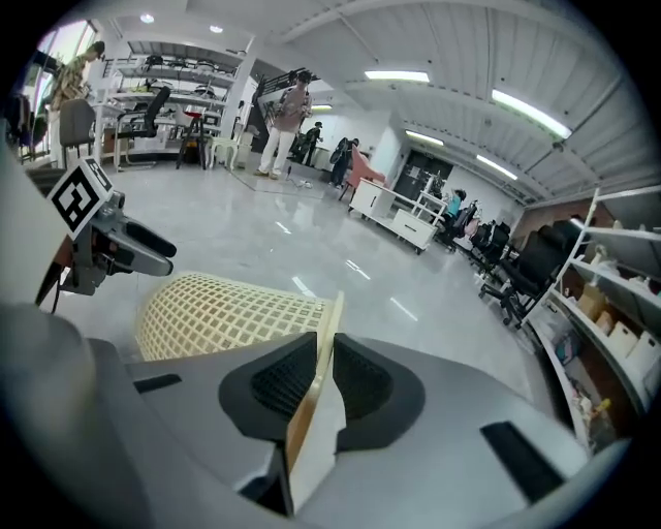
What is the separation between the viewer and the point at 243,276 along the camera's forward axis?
18.56 inches

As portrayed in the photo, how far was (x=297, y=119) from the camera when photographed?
175.4cm

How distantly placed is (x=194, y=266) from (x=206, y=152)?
7.397 feet

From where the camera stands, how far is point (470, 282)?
59.72 inches

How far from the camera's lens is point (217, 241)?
22.21 inches

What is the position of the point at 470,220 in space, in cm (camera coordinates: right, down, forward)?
(293.5, -77.1, 249.5)

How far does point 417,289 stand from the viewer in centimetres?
83.3

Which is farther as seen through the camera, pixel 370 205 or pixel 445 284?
pixel 370 205

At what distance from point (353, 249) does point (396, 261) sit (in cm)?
34.9

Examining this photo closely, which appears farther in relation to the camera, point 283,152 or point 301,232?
point 283,152

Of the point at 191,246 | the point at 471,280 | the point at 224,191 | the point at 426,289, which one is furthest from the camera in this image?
the point at 471,280

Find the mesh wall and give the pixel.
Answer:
[222, 310]

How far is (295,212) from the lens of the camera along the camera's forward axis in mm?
1202

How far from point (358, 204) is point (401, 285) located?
1239 mm

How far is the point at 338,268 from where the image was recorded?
0.723 meters

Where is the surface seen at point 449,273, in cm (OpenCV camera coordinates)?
(130.6, 16.3, 141.4)

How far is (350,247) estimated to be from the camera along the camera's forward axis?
98.8 centimetres

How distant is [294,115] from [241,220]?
198.3 centimetres
